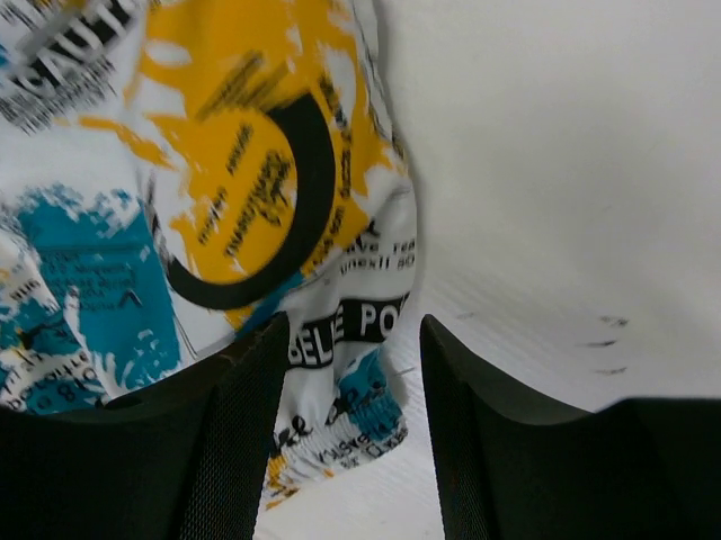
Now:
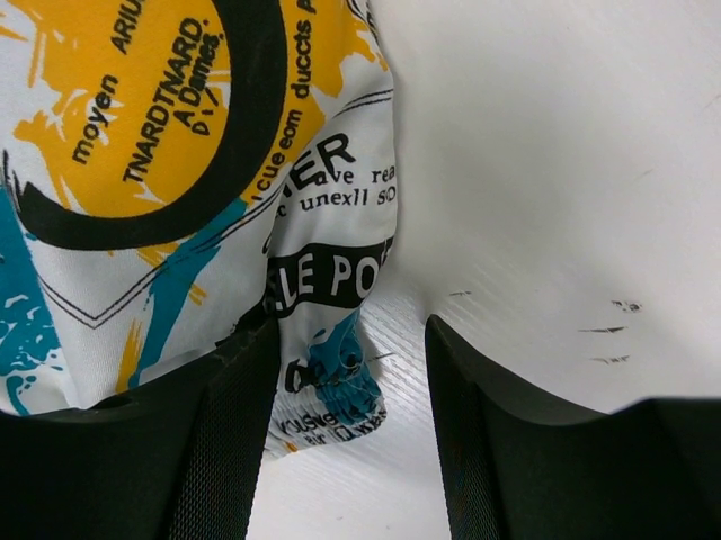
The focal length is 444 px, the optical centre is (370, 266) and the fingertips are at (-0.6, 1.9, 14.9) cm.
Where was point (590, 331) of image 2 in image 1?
[585, 345]
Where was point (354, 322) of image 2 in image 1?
[377, 355]
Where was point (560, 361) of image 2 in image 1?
[562, 374]
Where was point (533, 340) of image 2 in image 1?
[535, 355]
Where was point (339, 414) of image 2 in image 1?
[371, 432]
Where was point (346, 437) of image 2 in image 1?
[376, 453]
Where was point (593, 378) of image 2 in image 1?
[596, 389]
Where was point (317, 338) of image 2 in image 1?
[349, 368]
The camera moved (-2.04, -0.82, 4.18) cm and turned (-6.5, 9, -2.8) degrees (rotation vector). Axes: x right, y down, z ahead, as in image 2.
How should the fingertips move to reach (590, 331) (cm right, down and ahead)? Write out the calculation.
Match in image 1: (585, 345)
Lens distortion: small
Without the rotation = (585, 345) rotated by (6.5, -9, 2.8) degrees = (499, 299)
Parallax in x = 499 - 590 = -91 px
Pixels from centre = 499 - 370 = 129 px
Depth = (focal length · move right - pixels from centre · move ahead) / parallax = (444 · (-2.04) - 129 · 4.18) / (-91) = (-905.76 - 539.22) / (-91) = -1444.98 / (-91) = 15.9 cm
Right of the camera = (x - centre x) · depth / focal length = (590 - 370) · 15.9 / 444 = 7.9 cm
Down from the camera = (y - centre y) · depth / focal length = (331 - 266) · 15.9 / 444 = 2.3 cm
From the fingertips = (right, down, depth) - fingertips = (7.9, 2.3, 15.9) - (-0.6, 1.9, 14.9) = (8.5, 0.4, 1.0) cm
Would closing now pinch that exact spot? no
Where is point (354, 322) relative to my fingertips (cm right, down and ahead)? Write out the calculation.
Match in image 1: (377, 355)
Lens distortion: small
Without the rotation = (377, 355) rotated by (6.5, -9, 2.8) degrees = (304, 303)
Parallax in x = 304 - 354 = -50 px
Pixels from centre = 304 - 370 = -66 px
Depth = (focal length · move right - pixels from centre · move ahead) / parallax = (444 · (-2.04) - (-66) · 4.18) / (-50) = (-905.76 - (-275.88)) / (-50) = -629.88 / (-50) = 12.6 cm
Right of the camera = (x - centre x) · depth / focal length = (354 - 370) · 12.6 / 444 = -0.5 cm
Down from the camera = (y - centre y) · depth / focal length = (322 - 266) · 12.6 / 444 = 1.6 cm
From the fingertips = (right, down, depth) - fingertips = (-0.5, 1.6, 12.6) - (-0.6, 1.9, 14.9) = (0.1, -0.3, -2.3) cm
Would closing now pinch that exact spot? no
